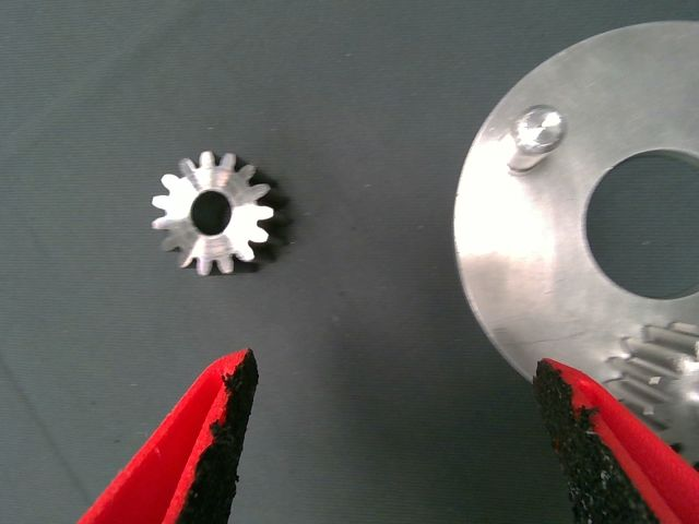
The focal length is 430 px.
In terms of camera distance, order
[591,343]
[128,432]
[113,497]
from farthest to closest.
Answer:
[128,432]
[591,343]
[113,497]

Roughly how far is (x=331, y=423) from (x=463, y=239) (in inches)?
3.23

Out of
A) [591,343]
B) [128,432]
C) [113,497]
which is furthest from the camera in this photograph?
[128,432]

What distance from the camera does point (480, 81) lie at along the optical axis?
5.94 inches

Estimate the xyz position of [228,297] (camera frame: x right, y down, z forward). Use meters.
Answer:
(-0.049, 0.012, 0.161)

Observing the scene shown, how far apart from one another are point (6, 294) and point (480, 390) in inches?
7.53

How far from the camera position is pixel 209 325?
0.162m

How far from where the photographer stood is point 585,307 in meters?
0.140

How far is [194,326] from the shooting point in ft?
0.533

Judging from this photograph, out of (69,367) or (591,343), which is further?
(69,367)

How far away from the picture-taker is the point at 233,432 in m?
0.077

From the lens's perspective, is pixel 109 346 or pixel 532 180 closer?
pixel 532 180

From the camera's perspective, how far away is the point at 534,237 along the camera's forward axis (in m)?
0.142

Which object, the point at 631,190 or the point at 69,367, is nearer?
the point at 631,190

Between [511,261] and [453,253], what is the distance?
0.020m

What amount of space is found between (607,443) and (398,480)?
9.9 centimetres

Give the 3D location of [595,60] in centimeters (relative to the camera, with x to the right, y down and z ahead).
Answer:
(8.0, -6.9, 14.0)

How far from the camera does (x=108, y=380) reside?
166 millimetres

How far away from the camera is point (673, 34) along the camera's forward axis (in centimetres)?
13.7

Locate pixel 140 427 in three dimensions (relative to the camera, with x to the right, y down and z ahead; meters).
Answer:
(-0.085, 0.063, 0.165)

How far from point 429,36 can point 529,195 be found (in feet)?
0.224

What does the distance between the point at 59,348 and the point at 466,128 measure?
7.08 inches

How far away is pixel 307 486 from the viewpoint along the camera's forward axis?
0.516 feet
